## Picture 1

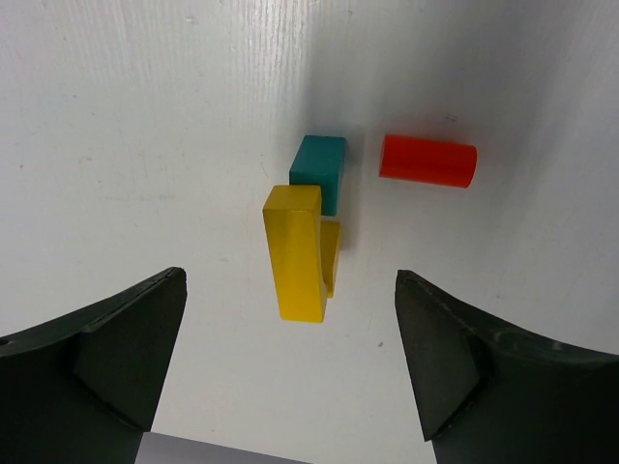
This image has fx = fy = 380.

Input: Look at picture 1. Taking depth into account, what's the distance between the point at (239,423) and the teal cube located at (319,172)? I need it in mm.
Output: 372 mm
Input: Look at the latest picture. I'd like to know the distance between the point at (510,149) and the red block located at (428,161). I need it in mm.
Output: 53 mm
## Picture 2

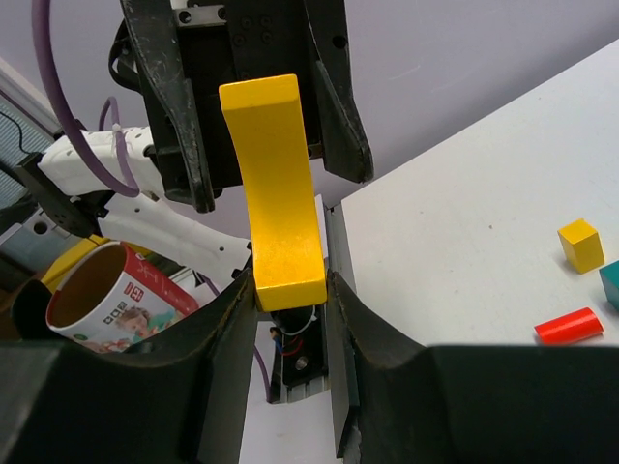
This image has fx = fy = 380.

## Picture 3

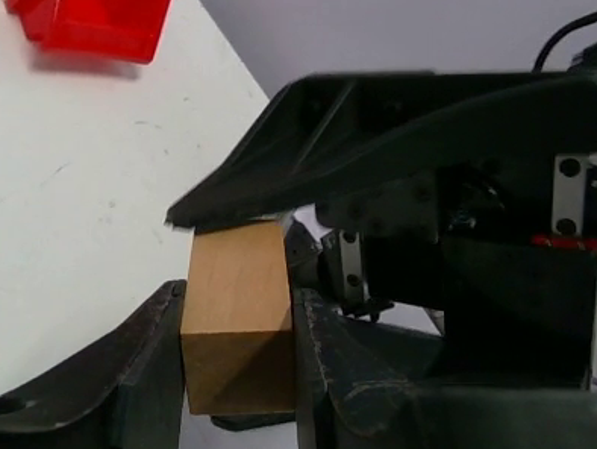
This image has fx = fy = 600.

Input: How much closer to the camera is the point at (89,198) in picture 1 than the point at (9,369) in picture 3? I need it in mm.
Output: 88 mm
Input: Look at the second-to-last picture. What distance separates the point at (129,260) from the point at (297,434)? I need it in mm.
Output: 392 mm
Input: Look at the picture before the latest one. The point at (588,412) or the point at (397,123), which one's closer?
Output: The point at (588,412)
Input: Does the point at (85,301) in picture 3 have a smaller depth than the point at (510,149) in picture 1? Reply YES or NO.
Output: NO
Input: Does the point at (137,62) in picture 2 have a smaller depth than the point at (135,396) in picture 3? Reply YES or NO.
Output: NO
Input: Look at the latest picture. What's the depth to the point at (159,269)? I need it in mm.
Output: 513 mm
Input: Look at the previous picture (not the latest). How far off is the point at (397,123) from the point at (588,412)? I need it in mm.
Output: 736 mm
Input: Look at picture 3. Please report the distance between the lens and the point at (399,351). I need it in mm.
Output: 209 mm
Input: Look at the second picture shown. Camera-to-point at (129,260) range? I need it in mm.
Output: 634 mm
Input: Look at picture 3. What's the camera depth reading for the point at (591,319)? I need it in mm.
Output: 195 mm
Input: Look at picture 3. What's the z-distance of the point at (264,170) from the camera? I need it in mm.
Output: 179 mm
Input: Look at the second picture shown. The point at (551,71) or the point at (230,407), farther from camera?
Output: The point at (551,71)
